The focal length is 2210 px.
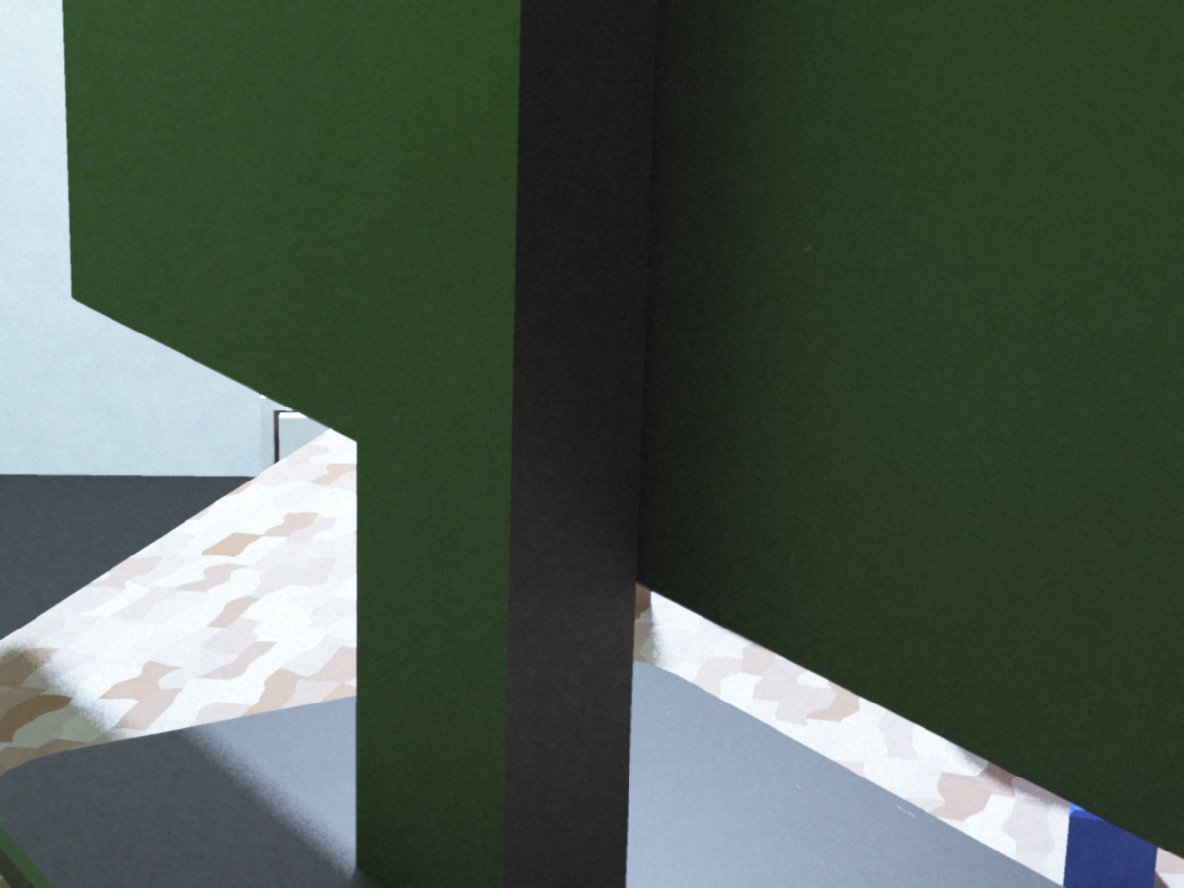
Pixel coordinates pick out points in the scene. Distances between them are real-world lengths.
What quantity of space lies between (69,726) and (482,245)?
21.2cm

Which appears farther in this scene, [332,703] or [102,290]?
[102,290]

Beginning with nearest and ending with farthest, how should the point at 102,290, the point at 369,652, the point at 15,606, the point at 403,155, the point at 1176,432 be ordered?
1. the point at 1176,432
2. the point at 403,155
3. the point at 369,652
4. the point at 102,290
5. the point at 15,606

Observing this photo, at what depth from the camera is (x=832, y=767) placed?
475 millimetres

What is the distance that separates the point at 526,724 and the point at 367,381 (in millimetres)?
70

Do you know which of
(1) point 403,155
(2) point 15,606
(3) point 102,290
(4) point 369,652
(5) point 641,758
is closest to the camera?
(1) point 403,155

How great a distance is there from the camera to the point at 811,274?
0.326 metres

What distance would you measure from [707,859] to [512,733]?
0.260ft

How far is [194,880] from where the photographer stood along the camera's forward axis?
0.414 m

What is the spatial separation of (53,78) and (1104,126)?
3386 millimetres

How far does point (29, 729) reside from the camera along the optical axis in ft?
1.670

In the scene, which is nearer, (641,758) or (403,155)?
(403,155)

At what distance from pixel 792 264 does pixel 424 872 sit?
0.451 feet

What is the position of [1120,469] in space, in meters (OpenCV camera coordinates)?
(0.066, 0.003, 0.277)

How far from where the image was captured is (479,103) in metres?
0.350

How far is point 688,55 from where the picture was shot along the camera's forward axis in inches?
13.61

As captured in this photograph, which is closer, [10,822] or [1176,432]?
[1176,432]

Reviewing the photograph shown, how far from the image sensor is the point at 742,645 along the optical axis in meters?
0.578

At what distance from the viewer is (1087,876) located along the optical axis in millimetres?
440

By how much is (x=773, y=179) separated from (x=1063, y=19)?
0.064m

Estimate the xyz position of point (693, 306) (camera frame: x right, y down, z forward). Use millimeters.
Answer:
(16, -22, 352)

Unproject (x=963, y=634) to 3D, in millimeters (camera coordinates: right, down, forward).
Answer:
(51, 26, 306)

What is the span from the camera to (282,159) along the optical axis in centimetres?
47.7
